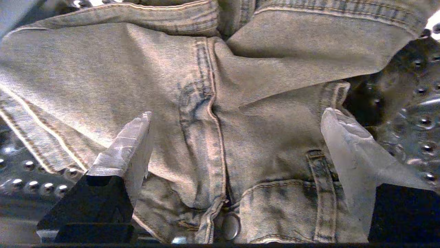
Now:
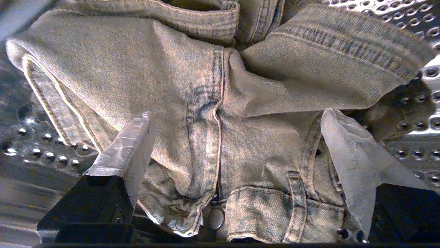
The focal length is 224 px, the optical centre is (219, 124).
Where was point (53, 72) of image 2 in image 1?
[18, 92]
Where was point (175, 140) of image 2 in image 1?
[172, 147]
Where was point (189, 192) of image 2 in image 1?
[198, 202]
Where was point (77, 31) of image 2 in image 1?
[41, 45]
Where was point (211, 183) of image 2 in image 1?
[219, 188]
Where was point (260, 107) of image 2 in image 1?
[257, 91]
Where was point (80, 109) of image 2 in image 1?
[58, 130]
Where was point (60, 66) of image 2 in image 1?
[25, 84]
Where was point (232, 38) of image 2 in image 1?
[215, 30]
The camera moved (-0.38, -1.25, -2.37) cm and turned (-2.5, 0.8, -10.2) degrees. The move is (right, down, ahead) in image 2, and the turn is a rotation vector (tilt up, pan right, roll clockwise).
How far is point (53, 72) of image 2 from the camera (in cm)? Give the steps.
Match in image 1: (18, 92)
Lens distortion: small
With the camera's turn undone = (18, 92) rotated by (2.5, -0.8, 10.2) degrees = (20, 45)
Parallax in x = 20 - 53 = -33 px
Pixels from centre = 20 - 219 = -199 px
Depth = (focal length · move right - pixels from centre · move ahead) / parallax = (224 · (-0.38) - (-199) · (-2.37)) / (-33) = (-85.12 - 471.63) / (-33) = -556.75 / (-33) = 16.9 cm
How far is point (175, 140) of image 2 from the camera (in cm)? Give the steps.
Match in image 1: (172, 147)
Lens distortion: small
With the camera's turn undone = (172, 147) rotated by (2.5, -0.8, 10.2) degrees = (166, 128)
Parallax in y = 128 - 140 = -12 px
Pixels from centre = 128 - 124 = 4 px
Depth = (focal length · move down - pixels from centre · move ahead) / parallax = (224 · (-1.25) - 4 · (-2.37)) / (-12) = (-280 - (-9.48)) / (-12) = -270.52 / (-12) = 22.5 cm
